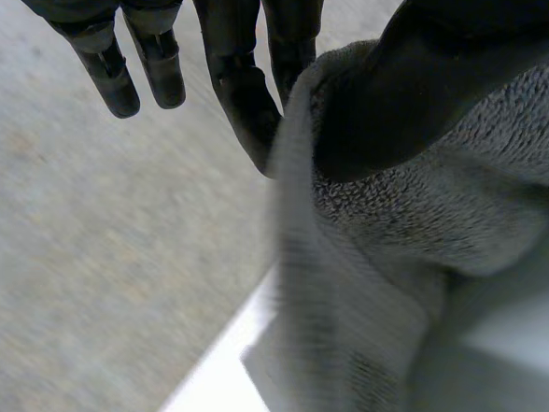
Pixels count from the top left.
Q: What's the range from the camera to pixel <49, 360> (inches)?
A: 20.2 inches
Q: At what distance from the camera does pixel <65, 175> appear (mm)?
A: 540 millimetres
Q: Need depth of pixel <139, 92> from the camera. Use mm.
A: 580 millimetres
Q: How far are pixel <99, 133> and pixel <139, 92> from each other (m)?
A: 0.088 metres
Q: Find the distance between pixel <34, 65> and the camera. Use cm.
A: 54.0 centimetres
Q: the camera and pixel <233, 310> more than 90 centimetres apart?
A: No
